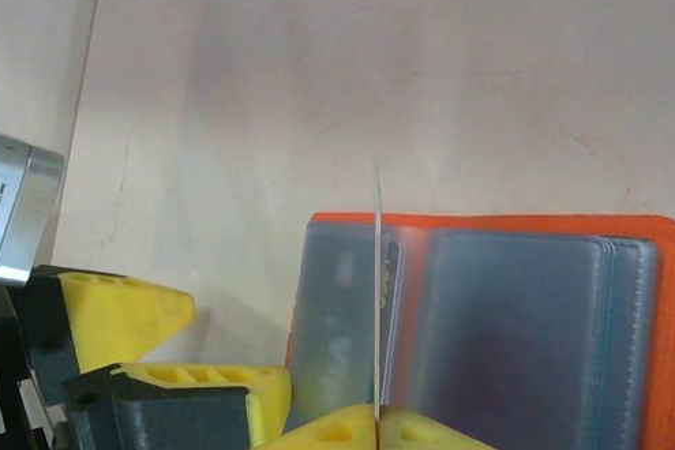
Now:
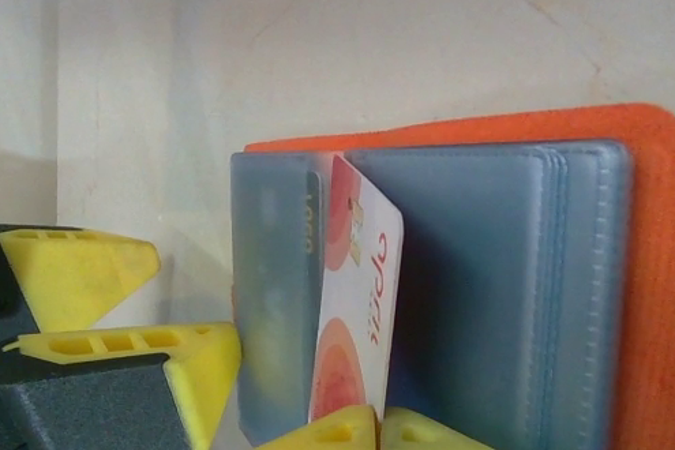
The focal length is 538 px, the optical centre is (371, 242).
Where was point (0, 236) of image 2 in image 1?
[60, 277]
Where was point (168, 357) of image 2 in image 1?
[248, 391]
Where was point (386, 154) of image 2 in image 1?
[461, 235]
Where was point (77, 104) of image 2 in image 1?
[96, 163]
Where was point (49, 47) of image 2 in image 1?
[68, 107]
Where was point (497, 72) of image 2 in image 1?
[549, 183]
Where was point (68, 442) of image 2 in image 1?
out of view
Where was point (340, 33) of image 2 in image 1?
[411, 138]
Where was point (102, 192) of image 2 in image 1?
[119, 247]
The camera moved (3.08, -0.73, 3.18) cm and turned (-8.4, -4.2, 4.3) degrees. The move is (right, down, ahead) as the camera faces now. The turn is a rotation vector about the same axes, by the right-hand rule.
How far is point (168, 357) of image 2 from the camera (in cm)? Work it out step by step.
In image 1: (248, 391)
Lens distortion: small
Without the rotation = (248, 391) rotated by (8.4, 4.2, -4.3) degrees = (300, 314)
Disparity in x = 300 - 168 = 132 px
Pixels from centre = 300 - 371 = -71 px
Depth = (focal length · move right - pixels from centre · move ahead) / disparity = (538 · 3.08 - (-71) · 3.18) / 132 = (1657.04 - (-225.78)) / 132 = 1882.82 / 132 = 14.3 cm
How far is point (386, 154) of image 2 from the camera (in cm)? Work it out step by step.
In image 1: (461, 235)
Lens distortion: small
Without the rotation = (461, 235) rotated by (8.4, 4.2, -4.3) degrees = (500, 146)
Disparity in x = 500 - 386 = 114 px
Pixels from centre = 500 - 371 = 129 px
Depth = (focal length · move right - pixels from centre · move ahead) / disparity = (538 · 3.08 - 129 · 3.18) / 114 = (1657.04 - 410.22) / 114 = 1246.82 / 114 = 10.9 cm
